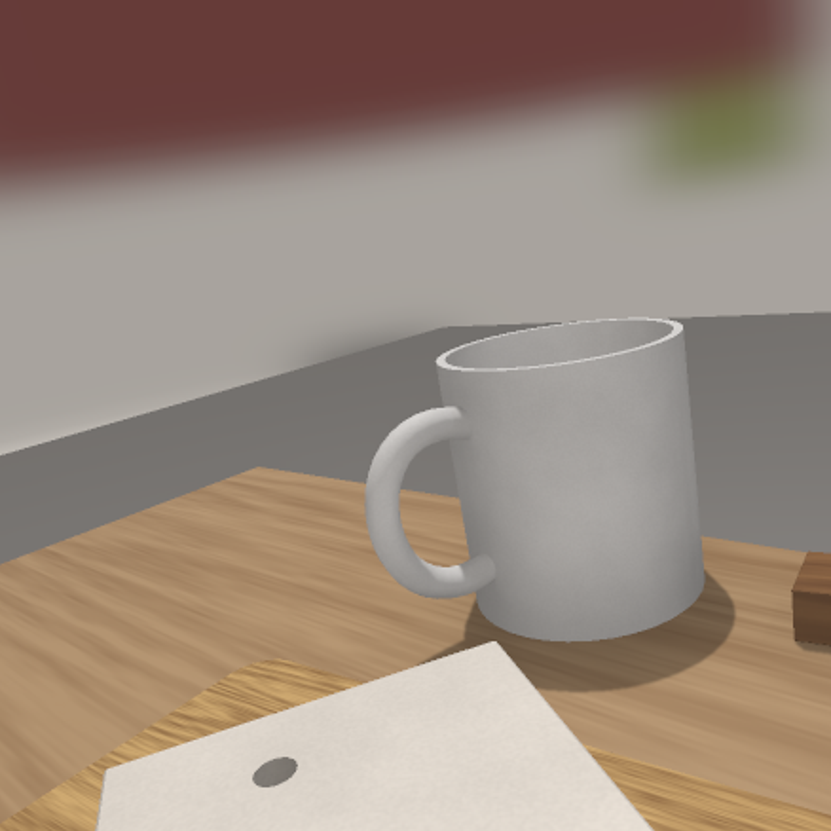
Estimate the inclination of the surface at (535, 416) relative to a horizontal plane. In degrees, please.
90
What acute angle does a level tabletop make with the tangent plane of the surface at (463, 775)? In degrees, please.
0
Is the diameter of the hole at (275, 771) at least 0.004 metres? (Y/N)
Y
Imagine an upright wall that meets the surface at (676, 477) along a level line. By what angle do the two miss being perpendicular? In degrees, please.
90
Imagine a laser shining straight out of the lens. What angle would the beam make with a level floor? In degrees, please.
13
